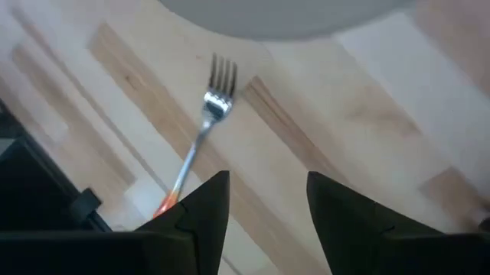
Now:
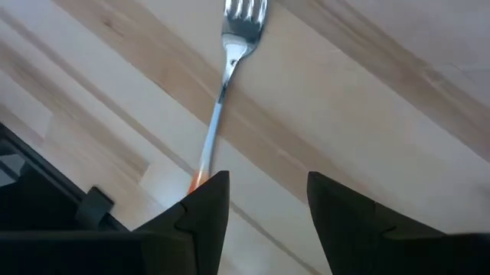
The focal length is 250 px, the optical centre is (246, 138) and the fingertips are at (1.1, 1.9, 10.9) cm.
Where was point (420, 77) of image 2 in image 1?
[315, 158]
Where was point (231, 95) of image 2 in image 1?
[203, 145]
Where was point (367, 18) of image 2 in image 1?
[289, 116]
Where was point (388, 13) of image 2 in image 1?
[300, 116]
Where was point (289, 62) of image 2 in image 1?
[241, 132]
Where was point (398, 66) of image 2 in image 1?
[304, 147]
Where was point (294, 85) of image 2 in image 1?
[242, 146]
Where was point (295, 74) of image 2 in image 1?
[244, 140]
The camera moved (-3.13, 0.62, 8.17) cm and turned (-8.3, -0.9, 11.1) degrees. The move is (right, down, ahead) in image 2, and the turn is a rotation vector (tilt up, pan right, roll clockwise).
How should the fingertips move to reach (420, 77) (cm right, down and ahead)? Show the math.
In image 1: (315, 158)
Lens distortion: small
Corrected for the turn = (315, 158) rotated by (8.3, 0.9, -11.1) degrees = (318, 108)
Disparity in x = 318 - 420 = -102 px
Pixels from centre = 318 - 246 = 72 px
Depth = (focal length × move right - pixels from centre × move ahead) / disparity = (250 × (-3.13) - 72 × 8.17) / (-102) = (-782.5 - 588.24) / (-102) = -1370.74 / (-102) = 13.4 cm
Right of the camera ≈ 9.5 cm
Down from the camera ≈ -3.3 cm
Offset = (right, down, depth) - fingertips = (9.5, -3.3, 13.4) - (1.1, 1.9, 10.9) = (8.4, -5.2, 2.5) cm
Between the fingers? no
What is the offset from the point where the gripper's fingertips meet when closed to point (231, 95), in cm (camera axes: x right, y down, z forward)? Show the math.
In image 1: (203, 145)
Lens distortion: small
Corrected for the turn = (203, 145) rotated by (8.3, 0.9, -11.1) degrees = (205, 117)
Disparity in x = 205 - 231 = -26 px
Pixels from centre = 205 - 246 = -41 px
Depth = (focal length × move right - pixels from centre × move ahead) / disparity = (250 × (-3.13) - (-41) × 8.17) / (-26) = (-782.5 - (-334.97)) / (-26) = -447.53 / (-26) = 17.2 cm
Right of the camera = (x - centre x) × depth / focal length = (231 - 246) × 17.2 / 250 = -1.0 cm
Down from the camera = (y - centre y) × depth / focal length = (95 - 138) × 17.2 / 250 = -3.0 cm
Offset = (right, down, depth) - fingertips = (-1.0, -3.0, 17.2) - (1.1, 1.9, 10.9) = (-2.1, -4.9, 6.3) cm
Between the fingers? no
